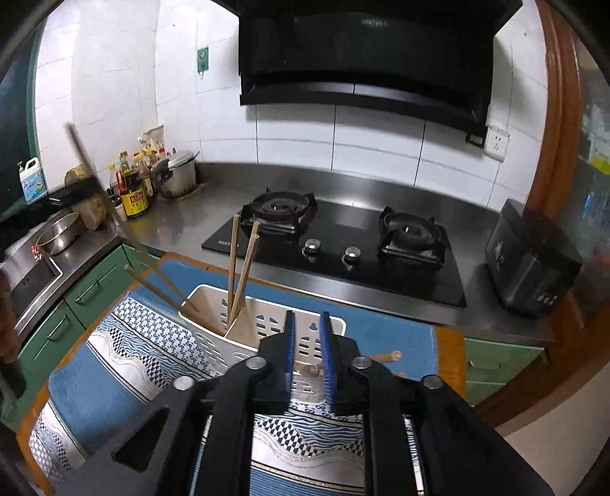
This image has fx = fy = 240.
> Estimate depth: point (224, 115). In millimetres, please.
856 mm
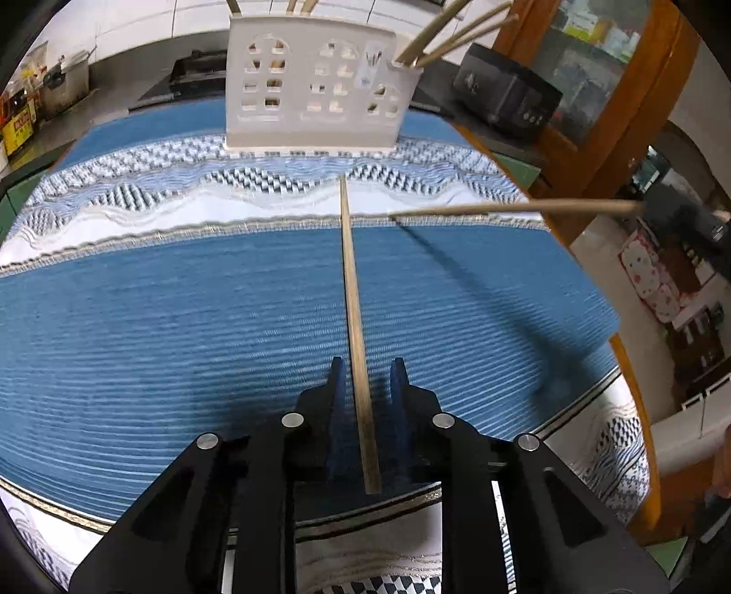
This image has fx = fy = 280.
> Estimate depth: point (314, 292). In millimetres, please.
167 mm
